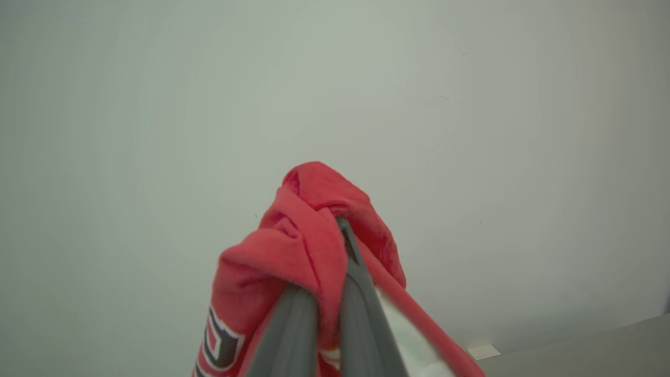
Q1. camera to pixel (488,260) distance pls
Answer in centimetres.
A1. Approx. 61.4 centimetres.

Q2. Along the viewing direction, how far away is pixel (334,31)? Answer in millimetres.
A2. Approx. 487 millimetres.

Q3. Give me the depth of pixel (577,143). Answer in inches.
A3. Approx. 22.5 inches.

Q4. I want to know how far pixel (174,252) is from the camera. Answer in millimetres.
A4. Approx. 551 millimetres.

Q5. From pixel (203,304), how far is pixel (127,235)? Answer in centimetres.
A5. Approx. 21.7 centimetres.

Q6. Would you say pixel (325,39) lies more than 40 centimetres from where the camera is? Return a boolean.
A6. True

